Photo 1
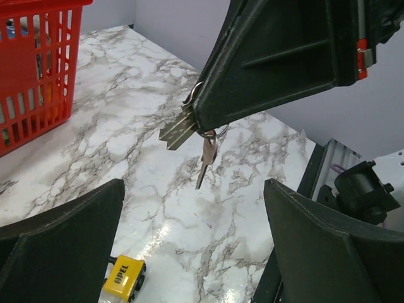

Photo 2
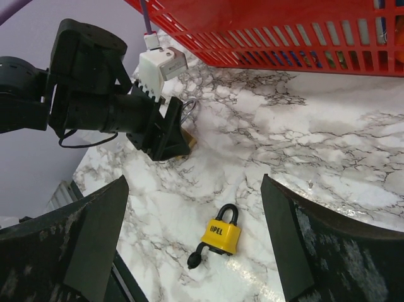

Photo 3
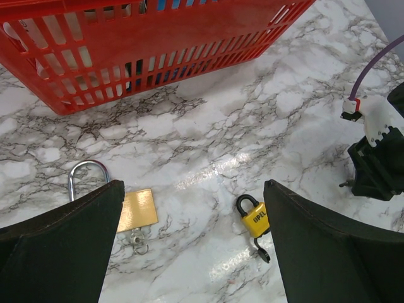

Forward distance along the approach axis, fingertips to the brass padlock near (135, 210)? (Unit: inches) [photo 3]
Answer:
around 3.1 inches
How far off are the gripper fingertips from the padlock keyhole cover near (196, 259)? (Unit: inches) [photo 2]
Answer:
around 9.1 inches
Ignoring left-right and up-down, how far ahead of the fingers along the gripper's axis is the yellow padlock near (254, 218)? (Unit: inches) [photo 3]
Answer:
around 3.3 inches
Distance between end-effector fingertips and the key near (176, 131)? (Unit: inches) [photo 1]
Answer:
around 1.8 inches
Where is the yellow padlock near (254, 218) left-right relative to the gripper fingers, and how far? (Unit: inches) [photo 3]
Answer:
right 3.3 inches
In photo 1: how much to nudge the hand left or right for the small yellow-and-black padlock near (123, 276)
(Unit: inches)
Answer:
left 3.6 inches
